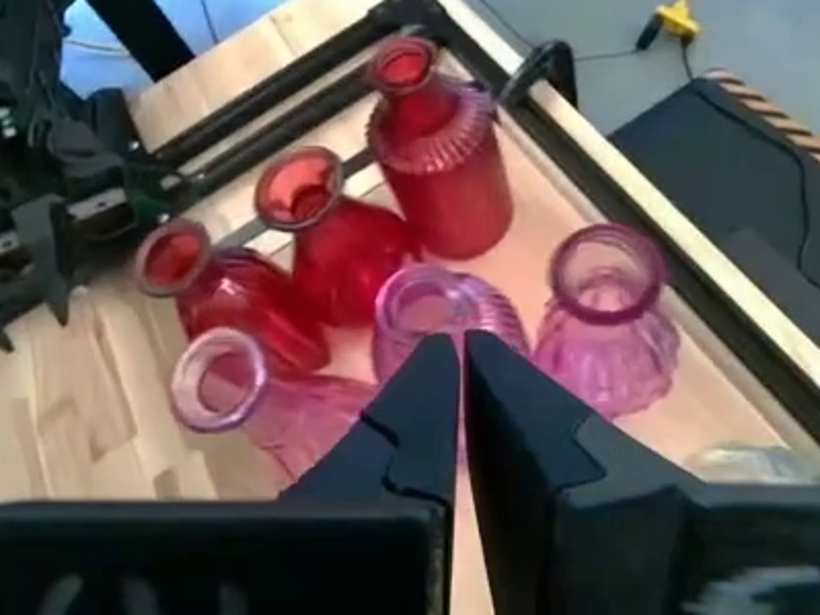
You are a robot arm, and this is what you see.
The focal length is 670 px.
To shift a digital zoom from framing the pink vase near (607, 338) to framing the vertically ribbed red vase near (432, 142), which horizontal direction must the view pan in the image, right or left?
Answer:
Left
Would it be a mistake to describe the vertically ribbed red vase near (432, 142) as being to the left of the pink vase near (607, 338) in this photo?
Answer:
No
